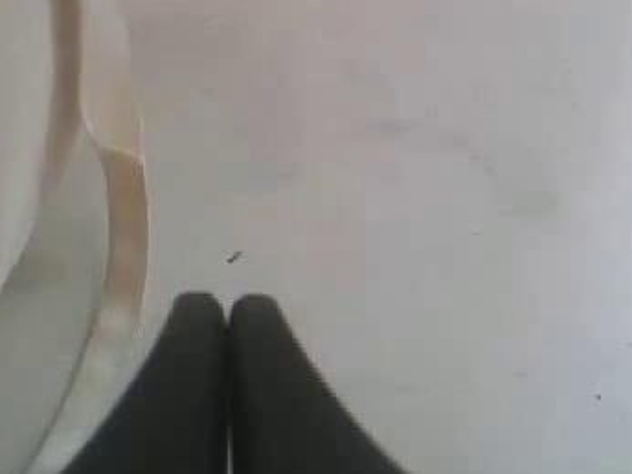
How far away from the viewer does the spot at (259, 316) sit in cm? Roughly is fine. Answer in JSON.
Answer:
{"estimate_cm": 11}
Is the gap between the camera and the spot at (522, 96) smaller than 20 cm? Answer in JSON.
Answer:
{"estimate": false}
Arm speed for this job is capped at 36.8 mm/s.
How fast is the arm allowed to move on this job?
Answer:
36.8 mm/s
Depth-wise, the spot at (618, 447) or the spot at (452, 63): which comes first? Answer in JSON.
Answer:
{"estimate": "spot at (618, 447)"}
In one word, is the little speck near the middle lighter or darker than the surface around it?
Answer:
Darker
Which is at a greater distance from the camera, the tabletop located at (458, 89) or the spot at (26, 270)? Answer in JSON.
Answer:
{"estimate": "tabletop located at (458, 89)"}
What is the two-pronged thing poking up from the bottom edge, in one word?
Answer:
Gripper
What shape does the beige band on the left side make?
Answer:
A curved strip
